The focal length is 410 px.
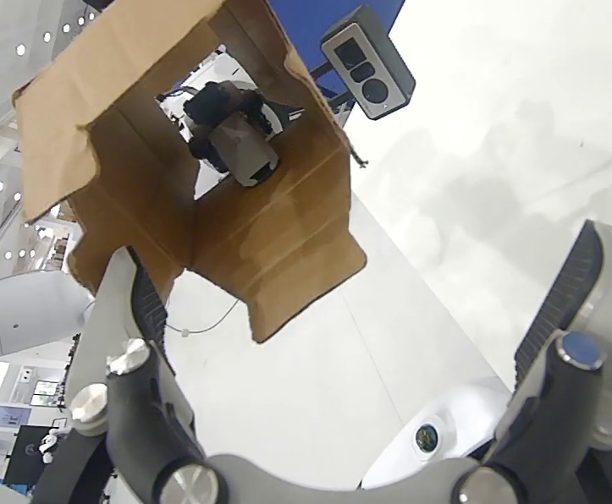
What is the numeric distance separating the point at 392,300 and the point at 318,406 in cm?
57.1

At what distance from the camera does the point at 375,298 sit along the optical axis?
1650 mm

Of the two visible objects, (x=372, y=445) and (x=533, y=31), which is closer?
(x=533, y=31)

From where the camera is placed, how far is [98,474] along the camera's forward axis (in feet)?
0.290

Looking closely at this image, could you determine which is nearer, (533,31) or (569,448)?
(569,448)

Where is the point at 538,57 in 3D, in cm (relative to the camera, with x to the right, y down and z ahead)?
(23.1, -19.0, 37.4)

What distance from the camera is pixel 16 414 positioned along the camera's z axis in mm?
4329

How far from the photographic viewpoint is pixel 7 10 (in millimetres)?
5190

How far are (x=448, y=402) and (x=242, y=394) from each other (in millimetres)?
1826

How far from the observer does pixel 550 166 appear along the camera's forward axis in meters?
0.338

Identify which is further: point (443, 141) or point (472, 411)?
point (472, 411)

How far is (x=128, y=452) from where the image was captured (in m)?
0.073

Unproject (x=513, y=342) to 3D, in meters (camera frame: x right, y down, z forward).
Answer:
(0.177, 0.076, 0.336)

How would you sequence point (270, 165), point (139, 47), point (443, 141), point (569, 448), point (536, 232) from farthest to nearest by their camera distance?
point (443, 141) > point (536, 232) > point (270, 165) > point (139, 47) > point (569, 448)

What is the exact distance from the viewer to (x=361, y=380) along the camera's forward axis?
1572mm

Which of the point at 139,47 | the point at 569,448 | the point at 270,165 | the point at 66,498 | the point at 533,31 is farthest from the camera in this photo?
the point at 533,31

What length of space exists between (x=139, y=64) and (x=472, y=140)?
403mm

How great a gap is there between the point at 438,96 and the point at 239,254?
427 mm

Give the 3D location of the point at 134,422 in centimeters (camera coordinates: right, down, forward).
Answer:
(-3.1, 3.1, 7.7)

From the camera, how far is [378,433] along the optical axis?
1.424 meters

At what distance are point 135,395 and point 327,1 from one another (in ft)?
4.510

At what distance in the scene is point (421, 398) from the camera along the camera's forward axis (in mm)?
1303
